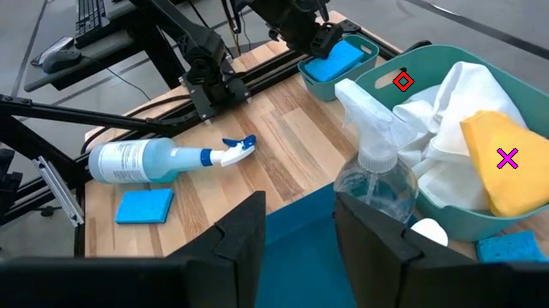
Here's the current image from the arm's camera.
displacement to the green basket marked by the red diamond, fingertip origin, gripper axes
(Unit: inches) Reaching the green basket marked by the red diamond means the fingers travel 8.1in to the right, 0.3in up and 15.2in forward.
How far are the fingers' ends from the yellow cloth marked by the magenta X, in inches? The distance from the fingertips to the yellow cloth marked by the magenta X is 13.9in.
